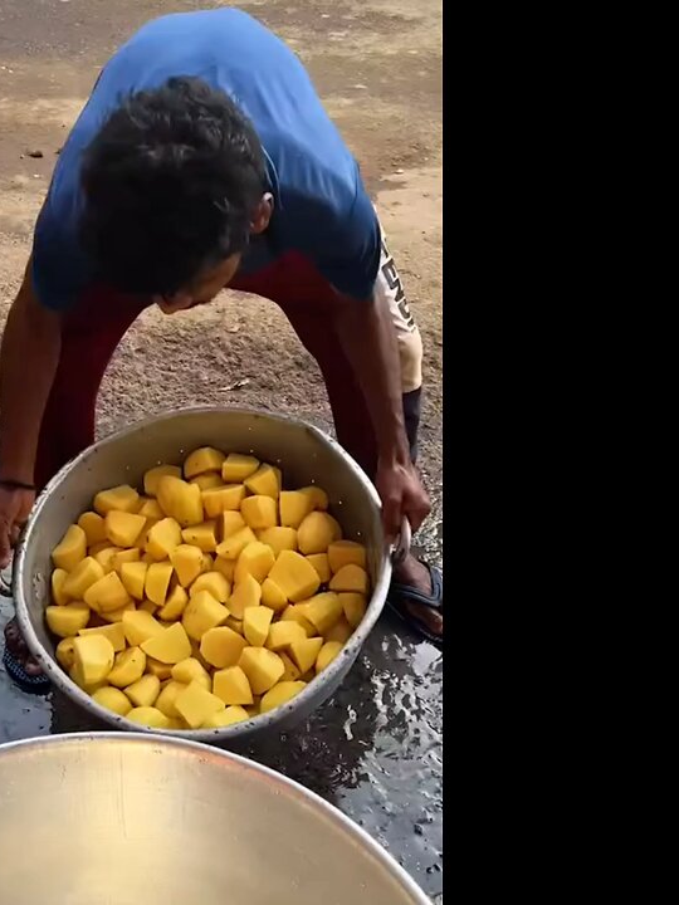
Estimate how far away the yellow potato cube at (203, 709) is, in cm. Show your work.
Edges: (175, 701), (214, 726)
Real size ≈ 7.6 cm
Size in the image = √((214 - 175)² + (726 - 701)²) = 46 px
Focal length ≈ 1130 px
Distance from the camera = focal length · real size / size in the image = 1130 · 7.6 / 46 = 186.7 cm
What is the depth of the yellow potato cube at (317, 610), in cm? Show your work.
Edges: (286, 617), (337, 594)
Real size ≈ 9.7 cm
Size in the image = √((337 - 286)² + (617 - 594)²) = 56 px
Distance from the camera = focal length · real size / size in the image = 1130 · 9.7 / 56 = 195.7 cm
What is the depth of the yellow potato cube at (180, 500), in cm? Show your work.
Edges: (178, 477), (179, 523)
Real size ≈ 8.6 cm
Size in the image = √((179 - 178)² + (523 - 477)²) = 46 px
Distance from the camera = focal length · real size / size in the image = 1130 · 8.6 / 46 = 211.3 cm
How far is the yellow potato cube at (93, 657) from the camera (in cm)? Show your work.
Edges: (93, 633), (93, 687)
Real size ≈ 9.0 cm
Size in the image = 687 - 633 = 54 px
Distance from the camera = focal length · real size / size in the image = 1130 · 9.0 / 54 = 188.3 cm
